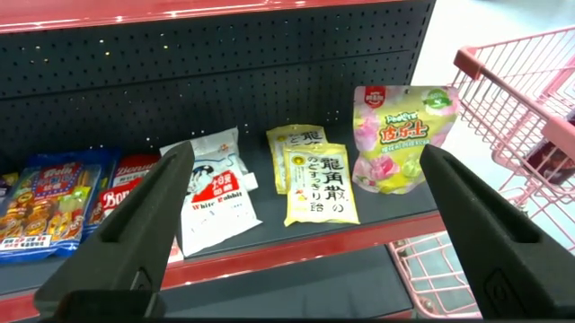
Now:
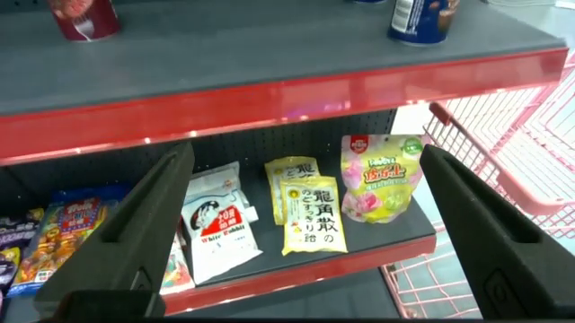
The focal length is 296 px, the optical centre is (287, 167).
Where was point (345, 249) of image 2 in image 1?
[356, 221]
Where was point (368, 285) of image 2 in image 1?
[378, 272]
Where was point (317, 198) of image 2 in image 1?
[325, 166]
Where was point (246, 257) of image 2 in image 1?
[243, 228]
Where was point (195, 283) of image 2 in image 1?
[184, 255]
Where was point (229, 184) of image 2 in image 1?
[226, 148]
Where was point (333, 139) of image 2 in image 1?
[343, 106]
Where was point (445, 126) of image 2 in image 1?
[473, 80]
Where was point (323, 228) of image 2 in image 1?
[332, 197]
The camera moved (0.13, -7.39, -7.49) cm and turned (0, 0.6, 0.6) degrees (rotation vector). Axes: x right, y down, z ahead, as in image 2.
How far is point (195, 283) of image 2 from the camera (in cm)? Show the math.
Same point in image 1: (184, 255)
Lens distortion: small
Corrected for the turn = (184, 255) rotated by (0, -0.6, -0.6) degrees = (181, 256)
Shift in y = 256 − 283 = -27 px
Pixels from centre = 256 − 167 = 89 px
Depth = (focal length × move down − pixels from centre × move ahead) ÷ shift = (296 × (-7.39) − 89 × (-7.49)) ÷ (-27) = (-2187.44 − (-666.61)) ÷ (-27) = -1520.83 ÷ (-27) = 56.3 cm
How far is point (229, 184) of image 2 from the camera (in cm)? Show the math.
Same point in image 1: (226, 148)
Lens distortion: small
Corrected for the turn = (226, 148) rotated by (0, -0.6, -0.6) degrees = (223, 149)
Shift in y = 149 − 184 = -35 px
Pixels from centre = 149 − 167 = -18 px
Depth = (focal length × move down − pixels from centre × move ahead) ÷ shift = (296 × (-7.39) − (-18) × (-7.49)) ÷ (-35) = (-2187.44 − 134.82) ÷ (-35) = -2322.26 ÷ (-35) = 66.4 cm
